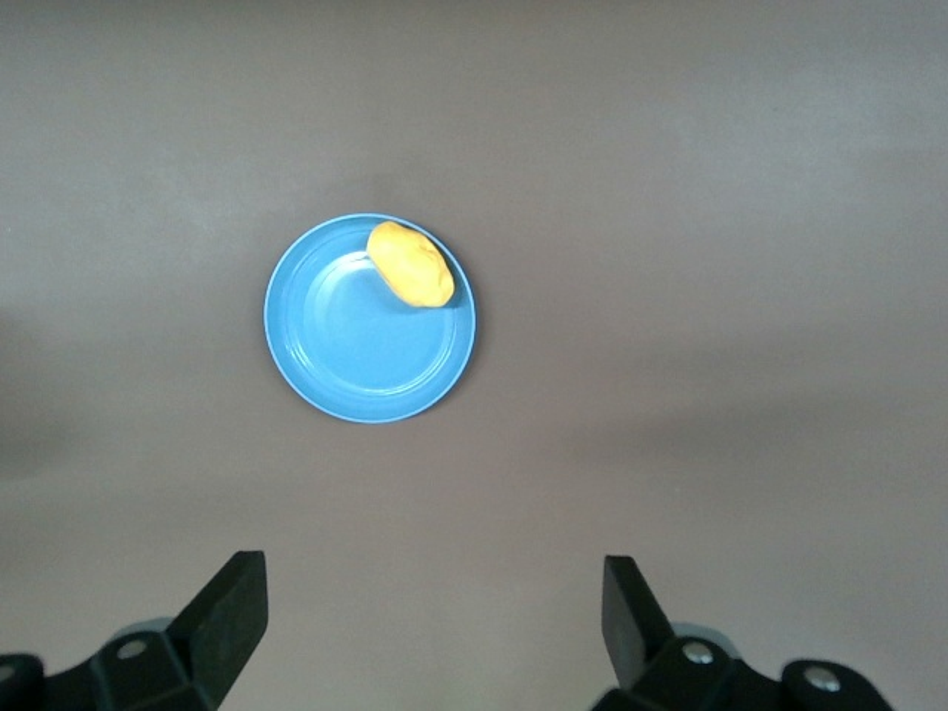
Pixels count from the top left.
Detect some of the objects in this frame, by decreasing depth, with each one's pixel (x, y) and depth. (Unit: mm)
blue plate: [335, 332], 554 mm
yellow potato-shaped object: [409, 262], 497 mm

